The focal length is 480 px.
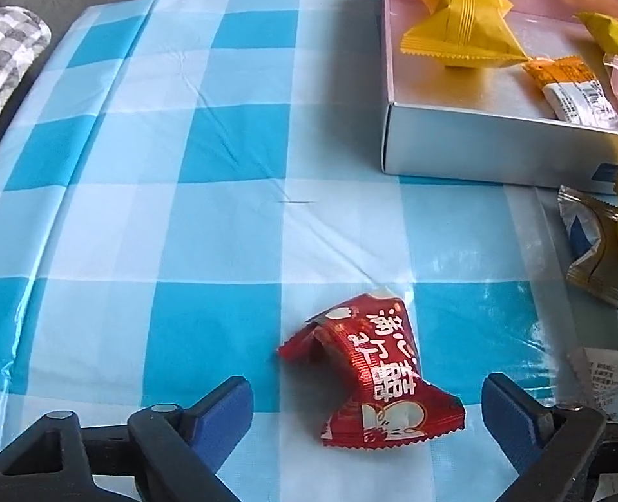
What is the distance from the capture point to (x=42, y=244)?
21.3 cm

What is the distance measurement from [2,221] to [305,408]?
0.611ft

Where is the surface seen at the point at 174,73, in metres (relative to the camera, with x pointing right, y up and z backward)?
(-0.086, 0.110, -0.279)

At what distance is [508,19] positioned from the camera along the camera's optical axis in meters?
0.313

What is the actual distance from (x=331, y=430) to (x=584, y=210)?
15.6cm

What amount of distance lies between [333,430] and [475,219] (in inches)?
4.78

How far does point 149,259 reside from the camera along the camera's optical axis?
208mm

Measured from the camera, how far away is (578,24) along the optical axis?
0.317 meters

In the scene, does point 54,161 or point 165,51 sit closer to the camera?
point 54,161

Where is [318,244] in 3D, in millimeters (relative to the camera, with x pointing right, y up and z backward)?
(4, 3, -212)

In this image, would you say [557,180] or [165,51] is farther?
[165,51]

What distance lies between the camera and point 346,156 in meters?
0.240

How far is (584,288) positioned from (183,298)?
176mm

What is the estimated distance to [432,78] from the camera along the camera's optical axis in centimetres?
27.3

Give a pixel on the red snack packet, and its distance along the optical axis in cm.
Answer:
[376, 376], 14.5 cm

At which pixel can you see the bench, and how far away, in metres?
[175, 183], 0.232 metres

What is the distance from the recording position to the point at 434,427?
0.155 meters

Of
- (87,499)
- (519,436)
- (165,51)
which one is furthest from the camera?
(165,51)

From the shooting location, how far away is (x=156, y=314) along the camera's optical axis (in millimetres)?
194
